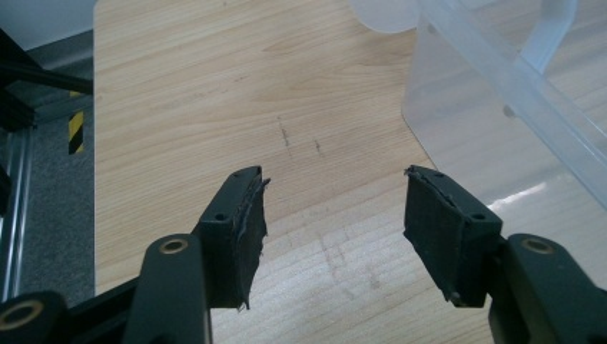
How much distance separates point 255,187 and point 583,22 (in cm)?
32.6

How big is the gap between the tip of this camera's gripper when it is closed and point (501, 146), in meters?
0.095

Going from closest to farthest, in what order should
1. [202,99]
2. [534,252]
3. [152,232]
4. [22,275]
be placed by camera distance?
[534,252], [152,232], [202,99], [22,275]

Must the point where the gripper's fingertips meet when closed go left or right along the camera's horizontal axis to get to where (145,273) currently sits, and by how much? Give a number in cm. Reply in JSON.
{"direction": "left", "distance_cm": 4.1}

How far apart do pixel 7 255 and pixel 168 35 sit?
0.976 meters

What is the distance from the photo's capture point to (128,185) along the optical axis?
0.765 feet

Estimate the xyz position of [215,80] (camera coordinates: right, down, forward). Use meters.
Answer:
(-0.079, -0.080, 0.275)

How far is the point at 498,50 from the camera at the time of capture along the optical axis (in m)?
0.122

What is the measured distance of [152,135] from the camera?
0.254 meters

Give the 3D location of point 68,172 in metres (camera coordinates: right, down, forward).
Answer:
(-0.766, 0.004, 1.000)

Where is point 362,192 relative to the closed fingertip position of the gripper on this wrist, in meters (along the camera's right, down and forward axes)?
(0.030, 0.007, 0.096)

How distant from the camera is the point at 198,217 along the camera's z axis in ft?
0.704

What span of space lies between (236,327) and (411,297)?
0.102m

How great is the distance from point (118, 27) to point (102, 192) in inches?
7.83

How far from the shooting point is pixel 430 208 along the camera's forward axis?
0.288 feet

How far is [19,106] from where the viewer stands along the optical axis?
1082 mm

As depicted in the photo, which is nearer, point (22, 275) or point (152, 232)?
point (152, 232)

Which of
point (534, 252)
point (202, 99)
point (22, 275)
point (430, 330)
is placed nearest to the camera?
point (534, 252)

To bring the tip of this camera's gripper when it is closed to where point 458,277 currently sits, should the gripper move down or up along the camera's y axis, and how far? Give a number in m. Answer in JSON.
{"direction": "down", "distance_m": 0.018}

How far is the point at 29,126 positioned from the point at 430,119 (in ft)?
4.612

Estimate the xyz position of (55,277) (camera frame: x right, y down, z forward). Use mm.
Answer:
(-681, 289, 842)

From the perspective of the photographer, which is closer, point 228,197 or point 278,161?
point 228,197

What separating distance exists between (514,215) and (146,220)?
231mm

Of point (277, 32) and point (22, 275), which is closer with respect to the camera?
point (277, 32)

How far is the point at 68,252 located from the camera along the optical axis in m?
0.870

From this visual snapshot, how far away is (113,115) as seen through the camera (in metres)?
0.269

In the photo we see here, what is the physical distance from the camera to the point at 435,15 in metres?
0.149
